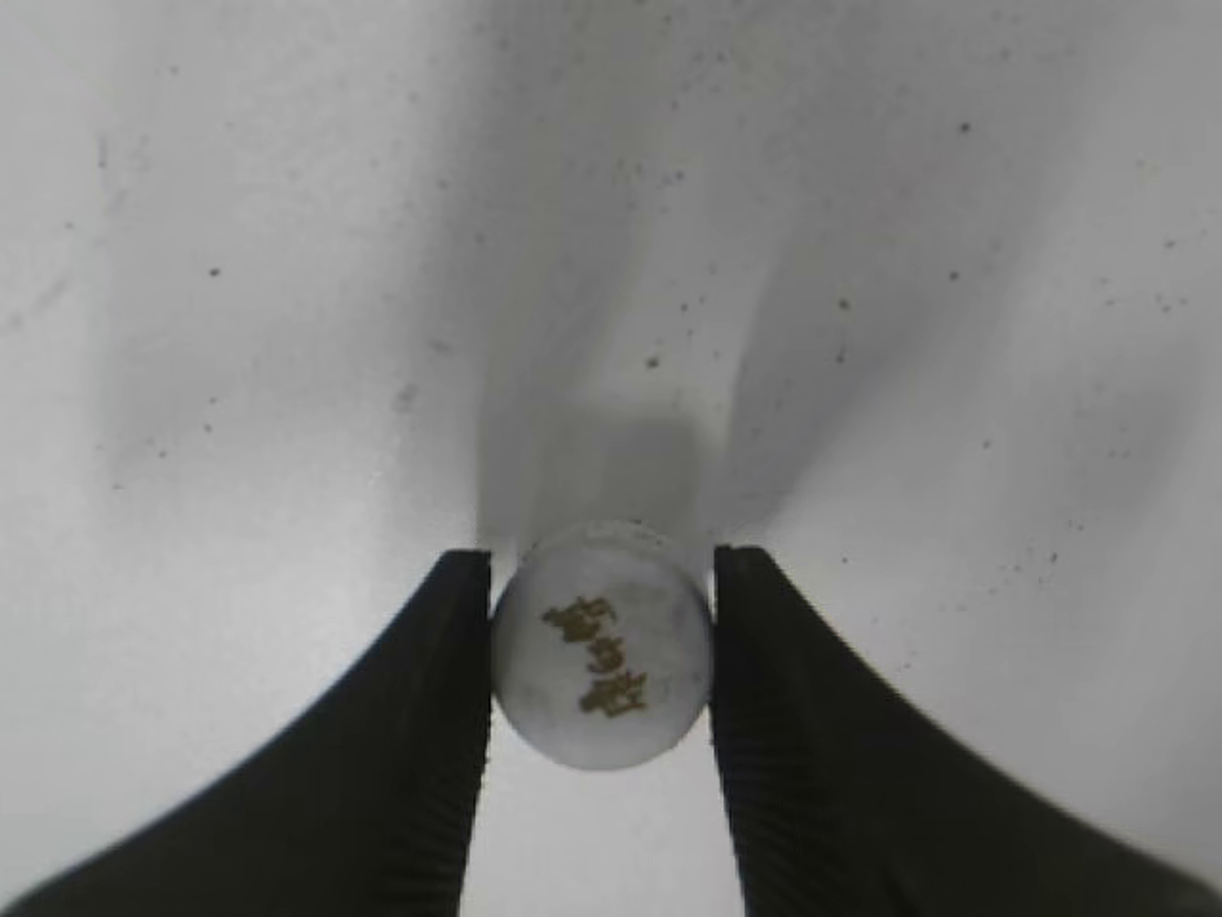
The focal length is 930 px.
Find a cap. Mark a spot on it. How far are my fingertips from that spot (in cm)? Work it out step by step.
Where the fingertips would meet: at (606, 620), depth ≈ 12.1 cm
Cap: at (606, 648), depth ≈ 11.5 cm
Forward = object depth − fingertip depth = 11.5 − 12.1 = -0.6 cm
Right of the fingertips ≈ 0.0 cm
Down from the fingertips ≈ 0.2 cm
Straight-line distance = √(forward² + right² + down²) = √((-0.6)² + 0.0² + 0.2²) = 0.6 cm
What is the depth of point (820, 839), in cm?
7.0
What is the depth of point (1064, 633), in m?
0.135
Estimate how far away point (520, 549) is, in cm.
12.8
